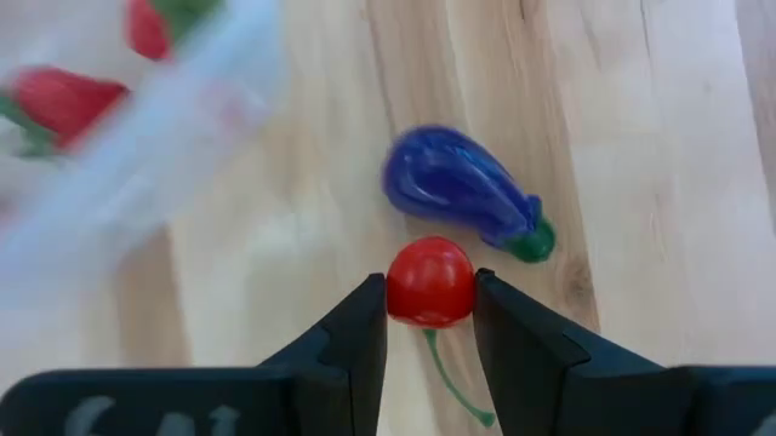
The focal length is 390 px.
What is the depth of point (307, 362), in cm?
5.9
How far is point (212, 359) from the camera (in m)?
0.162
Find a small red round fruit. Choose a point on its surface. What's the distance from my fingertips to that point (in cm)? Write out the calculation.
Where the fingertips would meet: pixel (428, 290), depth ≈ 11.0 cm
Small red round fruit: pixel (429, 288), depth ≈ 10.0 cm
Forward = object depth − fingertip depth = 10.0 − 11.0 = -1.0 cm
Right of the fingertips ≈ 0.0 cm
Down from the fingertips ≈ -0.2 cm
Total distance = √(forward² + right² + down²) = √((-1.0)² + 0.0² + (-0.2)²) = 1.0 cm
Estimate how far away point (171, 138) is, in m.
0.162
